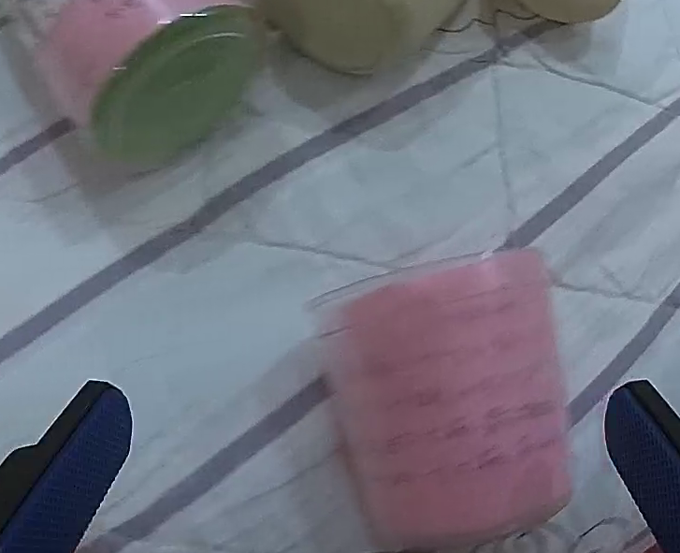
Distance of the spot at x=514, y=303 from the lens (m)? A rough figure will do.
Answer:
Somewhere near 0.13 m.
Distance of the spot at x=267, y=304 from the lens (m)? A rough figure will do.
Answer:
Somewhere near 0.18 m.
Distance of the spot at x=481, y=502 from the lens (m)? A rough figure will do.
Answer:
Somewhere near 0.12 m.
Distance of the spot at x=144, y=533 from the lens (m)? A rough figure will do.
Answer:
Somewhere near 0.16 m.
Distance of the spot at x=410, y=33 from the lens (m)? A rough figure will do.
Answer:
Somewhere near 0.18 m.
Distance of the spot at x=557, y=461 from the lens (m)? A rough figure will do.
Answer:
Somewhere near 0.13 m.
